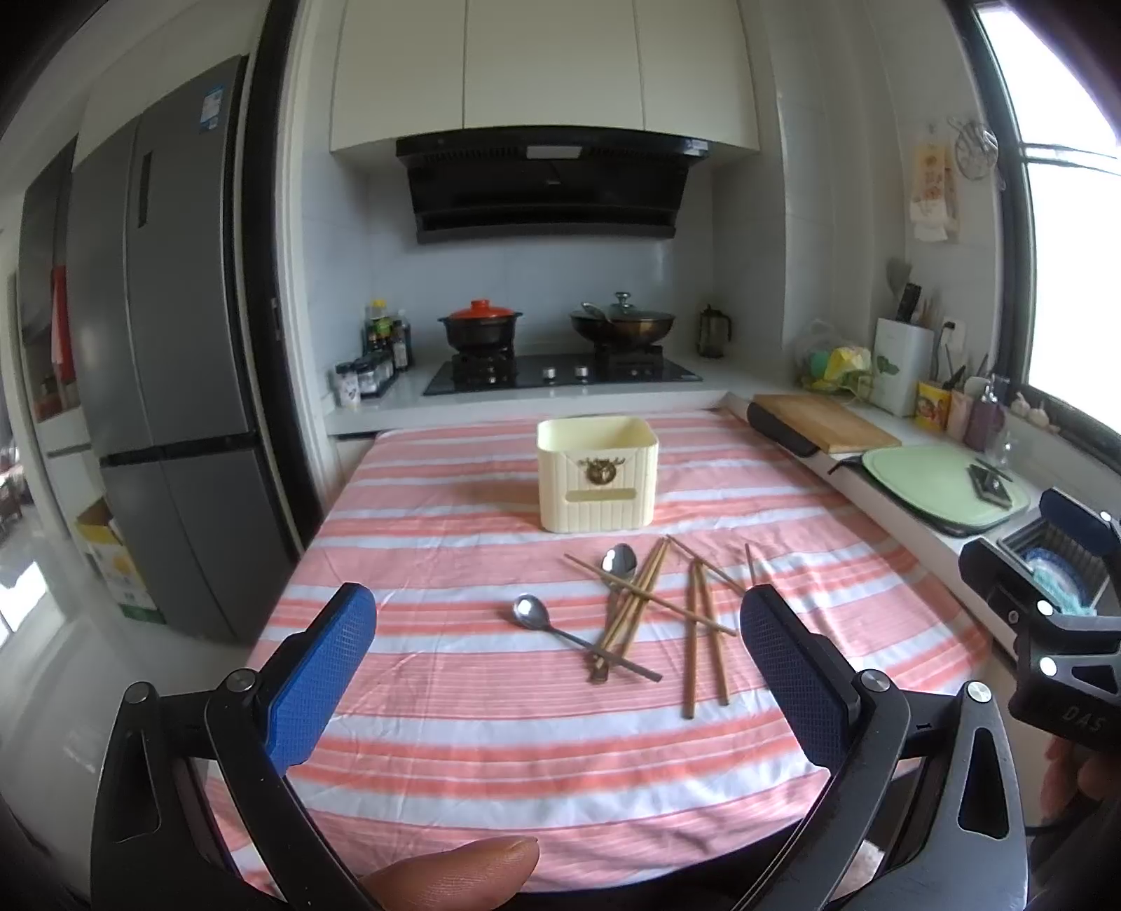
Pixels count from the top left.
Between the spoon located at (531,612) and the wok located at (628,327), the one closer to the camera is the spoon.
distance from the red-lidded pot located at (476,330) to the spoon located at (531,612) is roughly ninety-two centimetres
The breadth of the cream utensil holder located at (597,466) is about sixteen centimetres.
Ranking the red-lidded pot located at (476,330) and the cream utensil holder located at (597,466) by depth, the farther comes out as the red-lidded pot.
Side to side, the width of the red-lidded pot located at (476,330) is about twenty centimetres.
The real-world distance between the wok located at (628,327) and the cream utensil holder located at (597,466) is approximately seventy-one centimetres.
